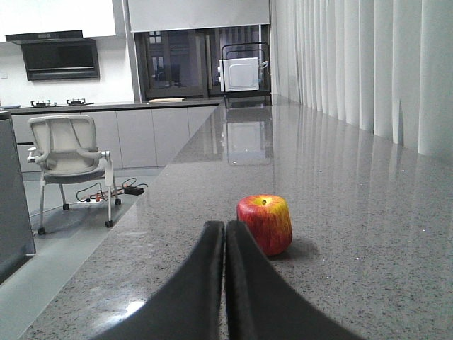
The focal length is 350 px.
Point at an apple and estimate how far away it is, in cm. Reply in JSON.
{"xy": [265, 223], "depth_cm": 40.4}
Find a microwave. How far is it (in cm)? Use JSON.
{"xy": [244, 74], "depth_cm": 272.6}
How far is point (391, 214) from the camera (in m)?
0.532
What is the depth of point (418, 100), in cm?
93.7
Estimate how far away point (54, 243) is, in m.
2.486
